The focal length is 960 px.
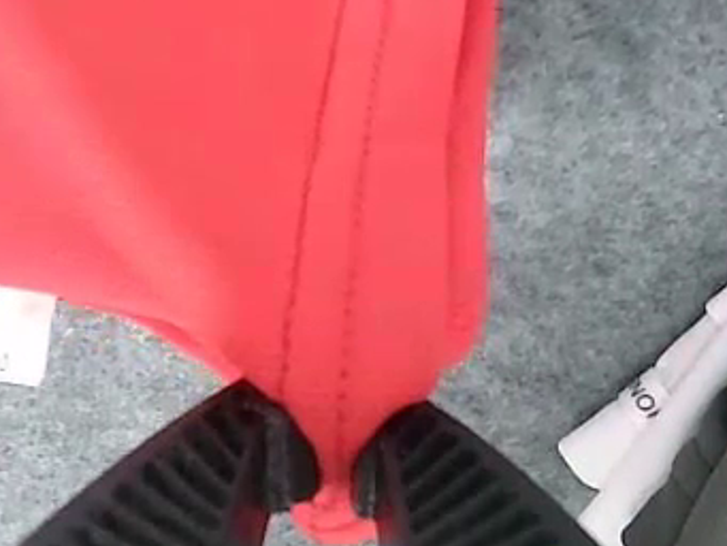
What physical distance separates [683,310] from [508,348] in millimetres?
39

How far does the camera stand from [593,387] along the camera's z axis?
0.715 feet

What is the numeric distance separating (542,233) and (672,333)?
39mm

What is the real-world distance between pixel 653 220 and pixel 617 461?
5.3 cm

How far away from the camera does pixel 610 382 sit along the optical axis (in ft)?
0.714

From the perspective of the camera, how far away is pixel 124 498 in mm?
103

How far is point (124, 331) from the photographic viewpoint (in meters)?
0.216

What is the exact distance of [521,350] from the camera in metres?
0.215

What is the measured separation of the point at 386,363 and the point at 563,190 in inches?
3.12

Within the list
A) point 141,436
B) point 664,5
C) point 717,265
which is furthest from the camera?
point 141,436

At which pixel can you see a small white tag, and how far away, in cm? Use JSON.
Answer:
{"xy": [15, 340], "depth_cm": 21.9}

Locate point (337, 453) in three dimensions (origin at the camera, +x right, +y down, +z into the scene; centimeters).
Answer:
(-0.3, 2.5, 13.3)

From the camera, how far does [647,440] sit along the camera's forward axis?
20.4 cm

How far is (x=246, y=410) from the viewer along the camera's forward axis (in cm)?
12.4

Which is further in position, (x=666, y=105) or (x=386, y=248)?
(x=666, y=105)

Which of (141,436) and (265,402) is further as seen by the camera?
(141,436)

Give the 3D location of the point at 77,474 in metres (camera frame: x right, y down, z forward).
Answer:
(-0.068, 0.048, 0.235)

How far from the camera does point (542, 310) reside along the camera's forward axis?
210 millimetres

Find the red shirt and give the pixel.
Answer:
(79, 1)
